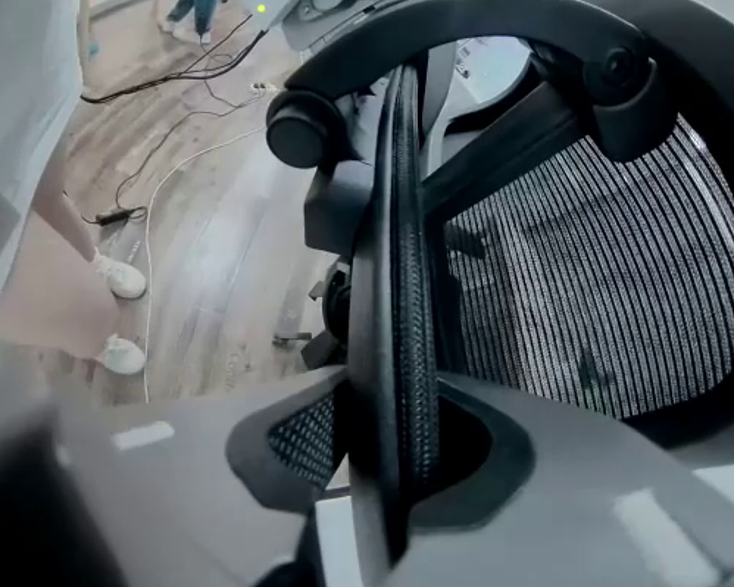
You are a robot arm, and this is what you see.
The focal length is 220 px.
Input: From this vantage point, how far off is pixel <315, 303>?
Options: 67.3 centimetres | 115.0 centimetres
Output: 115.0 centimetres
Input: From the camera's viewpoint, is pixel <421, 359> closer in than pixel <303, 297>?
Options: No | Yes
Output: Yes
Input: Find the distance between pixel <387, 296> and the camera.
Options: 65.9 centimetres | 17.8 centimetres | 34.3 centimetres | 9.2 centimetres
Output: 9.2 centimetres
Input: How far apart, point to point, are pixel <219, 215> and pixel <387, 296>?
Options: 113.5 centimetres | 77.5 centimetres
Output: 113.5 centimetres
Input: How far does pixel <225, 289> lie from the point of view of this shot?
Options: 44.7 centimetres | 89.4 centimetres
Output: 89.4 centimetres
Input: Compare the depth of pixel <297, 184> and pixel <219, 215>; which is closer to the camera?
Options: pixel <297, 184> | pixel <219, 215>
Output: pixel <219, 215>
